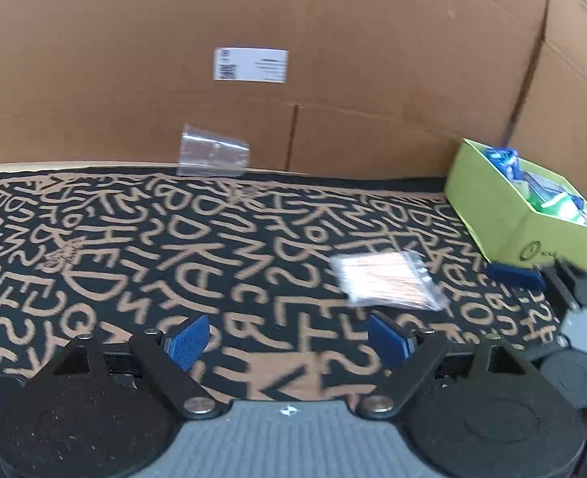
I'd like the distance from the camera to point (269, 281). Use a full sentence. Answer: Measured from the camera, point (269, 281) is 24.2 cm away.
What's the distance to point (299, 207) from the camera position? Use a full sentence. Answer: The z-distance from the camera to point (299, 207) is 33.1 cm.
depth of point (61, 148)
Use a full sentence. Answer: Relative to the camera, point (61, 148) sits at a depth of 32.9 cm.
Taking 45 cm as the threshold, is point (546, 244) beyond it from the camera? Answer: No.
